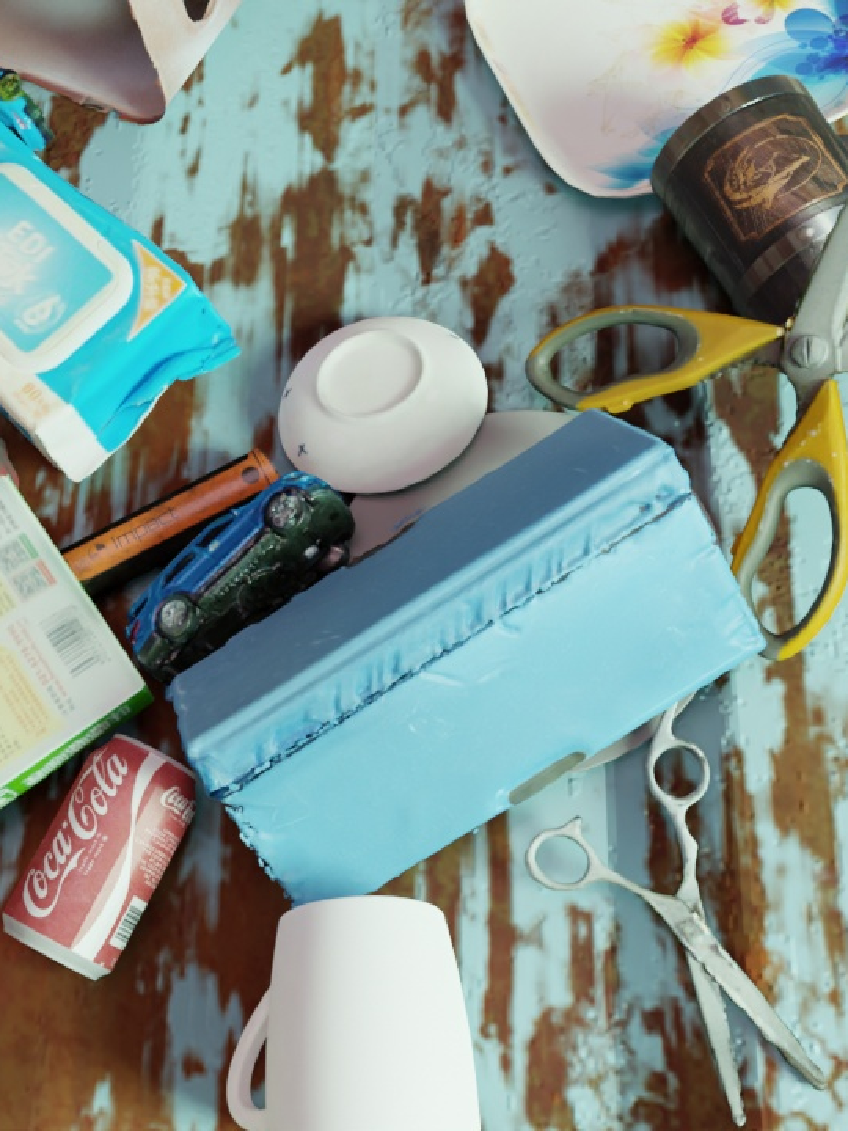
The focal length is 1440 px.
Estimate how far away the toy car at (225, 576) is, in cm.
66.1
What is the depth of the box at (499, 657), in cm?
62.1
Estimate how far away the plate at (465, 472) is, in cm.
65.6
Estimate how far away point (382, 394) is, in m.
0.681
